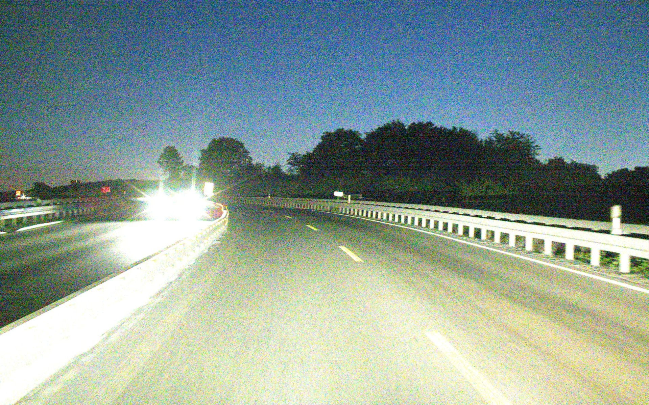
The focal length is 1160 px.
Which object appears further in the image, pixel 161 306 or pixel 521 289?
pixel 521 289

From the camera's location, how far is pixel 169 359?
10048 millimetres

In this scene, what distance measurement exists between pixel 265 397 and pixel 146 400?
0.84 meters

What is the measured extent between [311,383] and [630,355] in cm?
336

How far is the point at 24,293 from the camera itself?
16062 mm

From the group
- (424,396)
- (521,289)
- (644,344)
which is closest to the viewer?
(424,396)

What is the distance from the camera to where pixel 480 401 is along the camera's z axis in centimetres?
830

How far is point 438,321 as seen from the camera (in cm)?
1317

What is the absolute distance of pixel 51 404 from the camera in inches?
313

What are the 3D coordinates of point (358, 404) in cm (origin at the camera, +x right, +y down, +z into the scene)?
(25, 144, 813)

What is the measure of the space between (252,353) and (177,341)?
3.70 ft

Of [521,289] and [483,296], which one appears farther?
[521,289]

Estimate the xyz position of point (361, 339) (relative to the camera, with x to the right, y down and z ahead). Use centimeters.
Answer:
(39, 140, 1158)

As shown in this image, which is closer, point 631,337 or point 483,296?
point 631,337

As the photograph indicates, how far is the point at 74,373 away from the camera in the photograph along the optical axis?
9.30m

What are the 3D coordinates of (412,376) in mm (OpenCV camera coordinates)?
(727, 1429, 9345)

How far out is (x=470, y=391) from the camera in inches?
343

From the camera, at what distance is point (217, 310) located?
14.2m

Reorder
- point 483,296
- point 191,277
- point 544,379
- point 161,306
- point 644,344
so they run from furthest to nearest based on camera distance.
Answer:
point 191,277 > point 483,296 > point 161,306 > point 644,344 > point 544,379

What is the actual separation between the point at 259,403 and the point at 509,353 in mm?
3383

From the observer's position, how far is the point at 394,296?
16.0 meters

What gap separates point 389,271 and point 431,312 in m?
6.39

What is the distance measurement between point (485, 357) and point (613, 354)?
1254 mm
